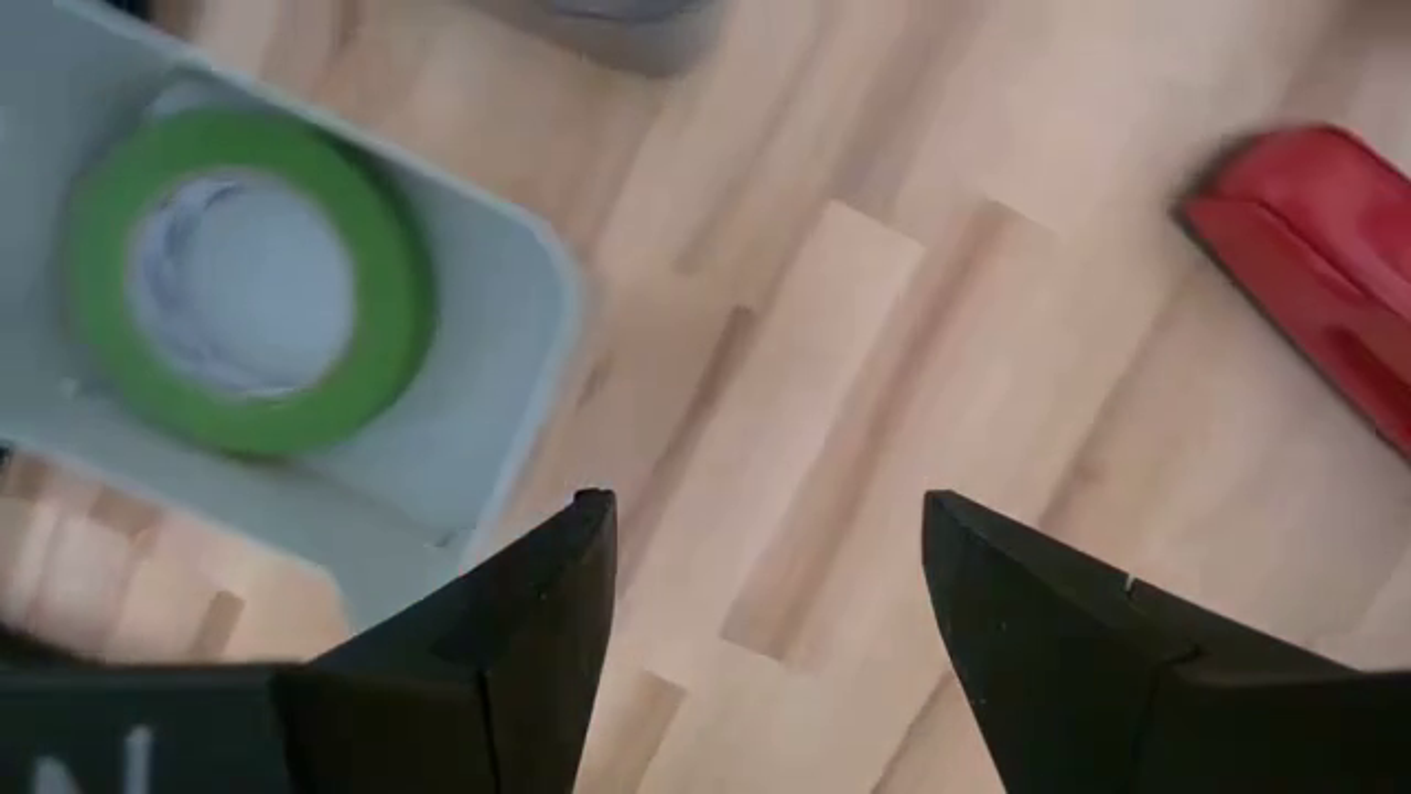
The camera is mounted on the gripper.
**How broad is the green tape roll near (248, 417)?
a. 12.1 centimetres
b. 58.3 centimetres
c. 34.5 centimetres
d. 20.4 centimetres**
a

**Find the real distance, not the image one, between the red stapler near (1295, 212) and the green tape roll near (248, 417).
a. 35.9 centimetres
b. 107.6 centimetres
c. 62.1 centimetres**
a

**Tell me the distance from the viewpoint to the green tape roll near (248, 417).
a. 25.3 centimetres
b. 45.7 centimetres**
a

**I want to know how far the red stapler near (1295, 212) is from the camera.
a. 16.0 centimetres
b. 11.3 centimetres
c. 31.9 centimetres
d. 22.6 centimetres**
d

